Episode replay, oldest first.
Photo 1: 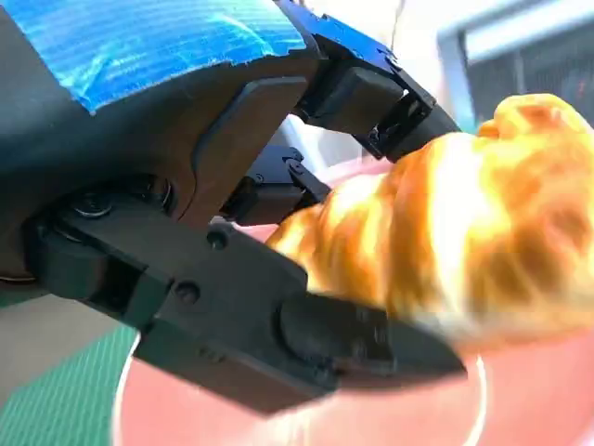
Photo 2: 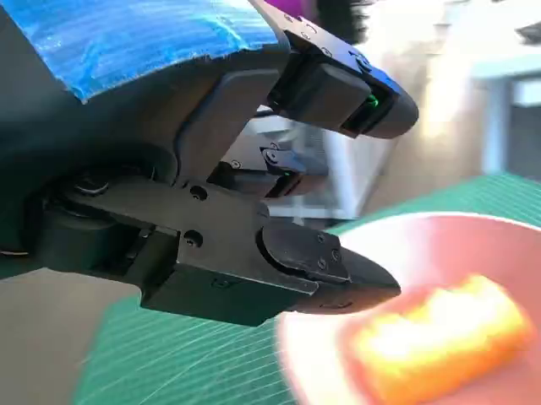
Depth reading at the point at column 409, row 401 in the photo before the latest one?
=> 0.185 m
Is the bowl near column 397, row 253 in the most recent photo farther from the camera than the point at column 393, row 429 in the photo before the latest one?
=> yes
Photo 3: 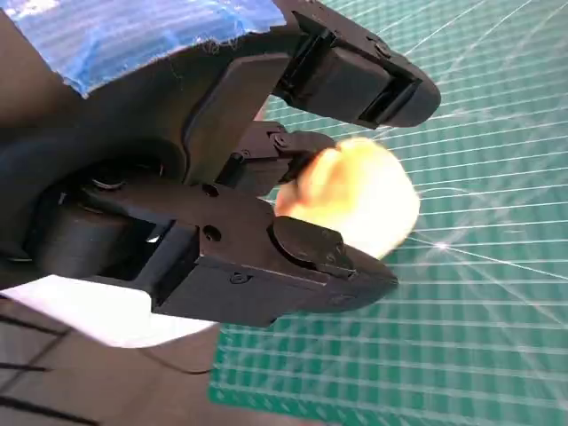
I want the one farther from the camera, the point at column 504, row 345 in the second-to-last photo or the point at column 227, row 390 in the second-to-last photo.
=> the point at column 227, row 390 in the second-to-last photo
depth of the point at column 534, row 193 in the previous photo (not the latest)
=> 0.404 m
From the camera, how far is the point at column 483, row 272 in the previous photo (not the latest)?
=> 0.262 m
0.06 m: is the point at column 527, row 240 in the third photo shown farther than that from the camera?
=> yes
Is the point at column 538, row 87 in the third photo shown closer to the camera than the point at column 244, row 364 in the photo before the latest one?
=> yes
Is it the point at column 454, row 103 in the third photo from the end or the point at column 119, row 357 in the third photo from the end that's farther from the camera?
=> the point at column 454, row 103 in the third photo from the end
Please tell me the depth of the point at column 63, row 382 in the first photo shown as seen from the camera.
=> 0.349 m
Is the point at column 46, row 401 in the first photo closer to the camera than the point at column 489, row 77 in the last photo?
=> no
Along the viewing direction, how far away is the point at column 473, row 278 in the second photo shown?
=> 0.257 m
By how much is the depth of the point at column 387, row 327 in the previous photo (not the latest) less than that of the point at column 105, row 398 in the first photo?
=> 0.067 m
